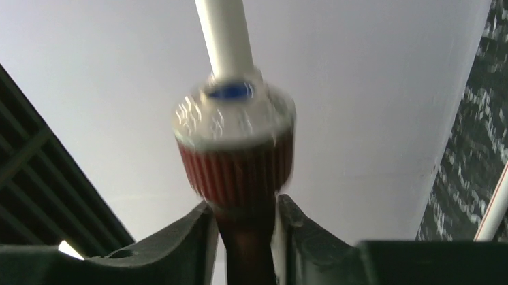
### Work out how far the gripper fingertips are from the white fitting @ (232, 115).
approx. 5.2 centimeters

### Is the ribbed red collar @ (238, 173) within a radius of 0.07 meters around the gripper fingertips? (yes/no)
yes

